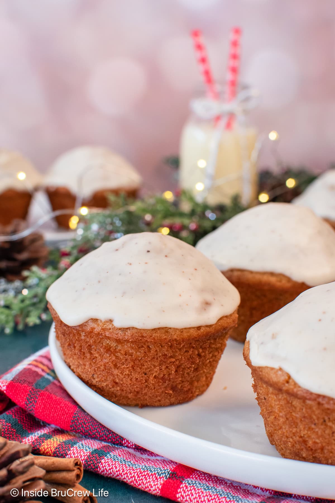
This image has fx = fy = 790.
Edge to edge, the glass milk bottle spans 76mm.
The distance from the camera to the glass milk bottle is 775mm.
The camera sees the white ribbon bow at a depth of 764mm.
